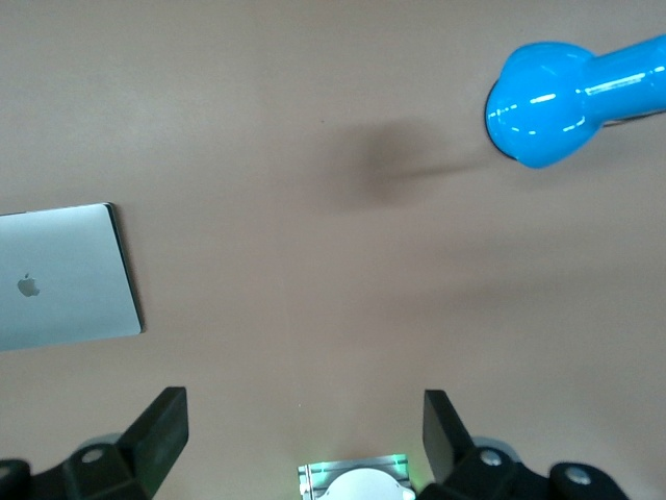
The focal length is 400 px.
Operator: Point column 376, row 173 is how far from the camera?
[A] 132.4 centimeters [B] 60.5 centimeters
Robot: B
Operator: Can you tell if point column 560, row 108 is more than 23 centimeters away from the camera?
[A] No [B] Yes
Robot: B
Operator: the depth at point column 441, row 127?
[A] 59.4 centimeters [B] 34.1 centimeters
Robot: A
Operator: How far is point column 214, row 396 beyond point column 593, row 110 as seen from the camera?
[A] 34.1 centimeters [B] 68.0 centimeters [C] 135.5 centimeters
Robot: A
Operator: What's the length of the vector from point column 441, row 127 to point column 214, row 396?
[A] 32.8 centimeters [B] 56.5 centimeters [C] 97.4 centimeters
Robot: B
